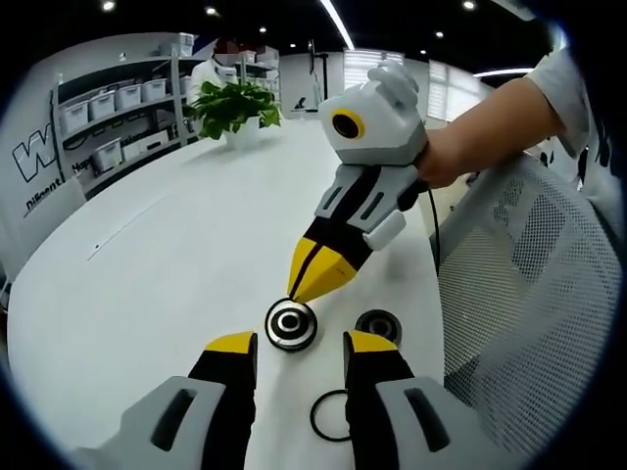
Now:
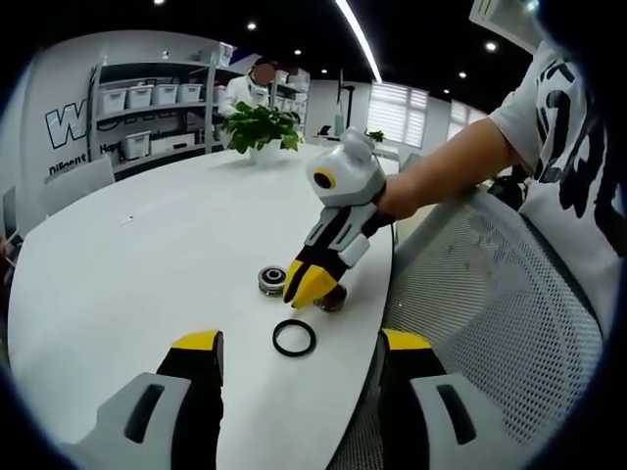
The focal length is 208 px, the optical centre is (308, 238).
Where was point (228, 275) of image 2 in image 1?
[222, 324]
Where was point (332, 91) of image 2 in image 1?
[304, 64]
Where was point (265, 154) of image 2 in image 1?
[244, 135]
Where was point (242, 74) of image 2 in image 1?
[206, 59]
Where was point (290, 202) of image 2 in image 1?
[283, 188]
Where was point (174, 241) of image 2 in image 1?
[145, 275]
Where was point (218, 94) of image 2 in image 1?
[185, 85]
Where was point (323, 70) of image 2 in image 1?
[292, 45]
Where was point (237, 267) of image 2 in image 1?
[231, 308]
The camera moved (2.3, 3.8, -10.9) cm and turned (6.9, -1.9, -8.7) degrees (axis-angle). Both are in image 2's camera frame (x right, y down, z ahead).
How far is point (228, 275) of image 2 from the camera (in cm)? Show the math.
In image 1: (222, 324)
Lens distortion: too large to triangulate
Estimated depth ≈ 28.0 cm
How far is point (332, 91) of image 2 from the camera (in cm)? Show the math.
In image 1: (304, 64)
Lens distortion: too large to triangulate
Estimated depth ≈ 455.8 cm
